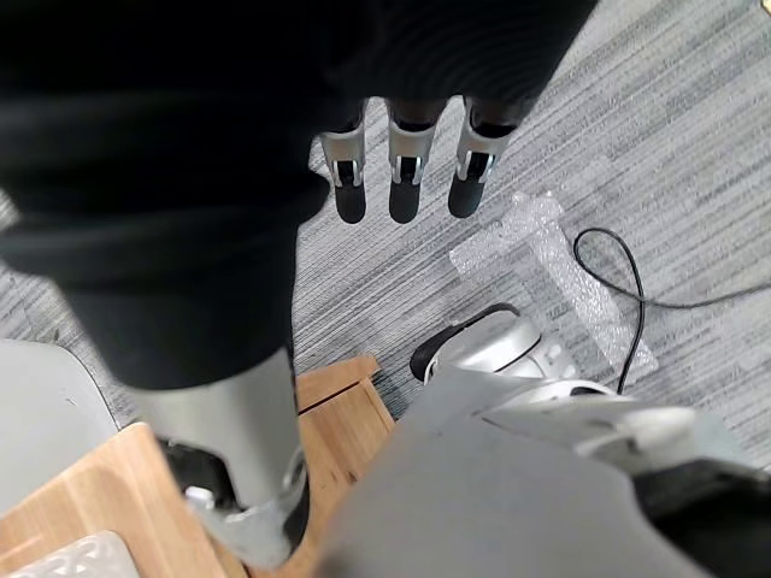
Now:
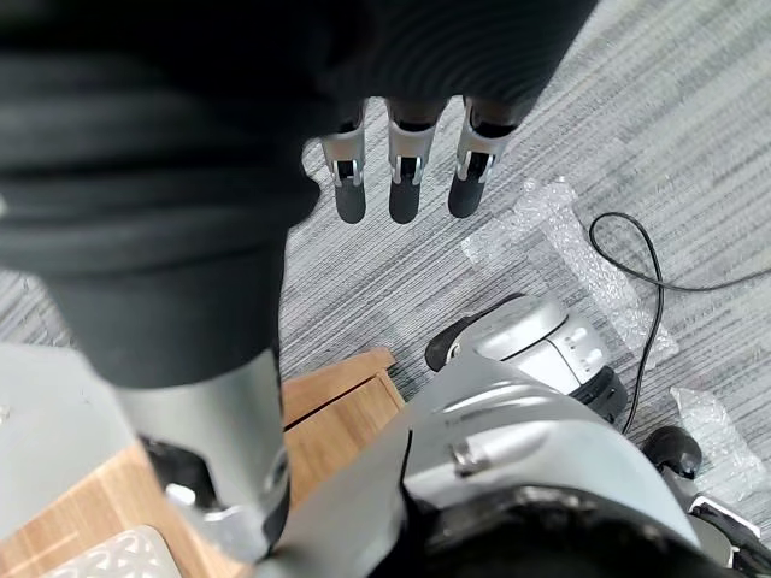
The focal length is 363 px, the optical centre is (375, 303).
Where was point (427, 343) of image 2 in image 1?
[412, 351]
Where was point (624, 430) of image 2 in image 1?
hidden
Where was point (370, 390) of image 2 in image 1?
[351, 398]
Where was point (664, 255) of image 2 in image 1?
[646, 273]
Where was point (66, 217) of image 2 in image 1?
on the gripper
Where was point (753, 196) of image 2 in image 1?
[736, 218]
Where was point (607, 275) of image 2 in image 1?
[591, 289]
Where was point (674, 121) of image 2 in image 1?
[660, 141]
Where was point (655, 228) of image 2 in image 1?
[639, 245]
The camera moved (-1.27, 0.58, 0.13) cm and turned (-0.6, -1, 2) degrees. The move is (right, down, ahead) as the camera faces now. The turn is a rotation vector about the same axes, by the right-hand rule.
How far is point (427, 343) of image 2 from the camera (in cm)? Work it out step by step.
Same point in image 1: (412, 351)
Lens distortion: small
Without the rotation = (412, 351) rotated by (0.6, 1, -2) degrees = (420, 346)
Shift in x = 420 - 427 = -7 px, too small to triangulate
Depth ≈ 67.8 cm
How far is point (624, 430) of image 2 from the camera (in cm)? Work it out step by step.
Same point in image 1: hidden, so can't triangulate
Depth ≈ 59.6 cm
